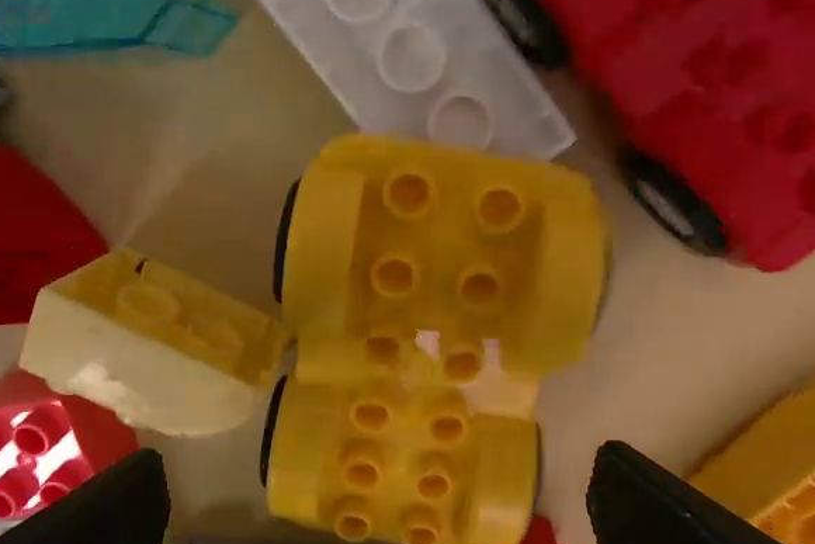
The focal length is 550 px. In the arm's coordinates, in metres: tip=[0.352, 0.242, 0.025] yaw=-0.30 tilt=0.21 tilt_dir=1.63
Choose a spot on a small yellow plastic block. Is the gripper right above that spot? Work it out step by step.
Small yellow plastic block: pixel (132, 335)
Where the gripper would land: (387, 414)
Error right in the image ~ -0.048 m
Error up in the image ~ 0.020 m
Image right, in the arm's axes = (cos(yaw), sin(yaw)) = (cos(-0.30), sin(-0.30)) = (0.955, -0.296)
Image up, in the arm's axes = (-sin(yaw), cos(yaw)) = (0.296, 0.955)
Move = error right * image right + error up * image up = -0.048 * (0.955, -0.296) + 0.020 * (0.296, 0.955) = (-0.040, 0.033) m
Target = tip + move = (0.352, 0.242) + (-0.040, 0.033) = (0.312, 0.275) m
Distance to move = sqrt((-0.040)**2 + 0.033**2) = 0.052 m
Lined up (within 0.02 m)? 0.052 >= 0.02, so no
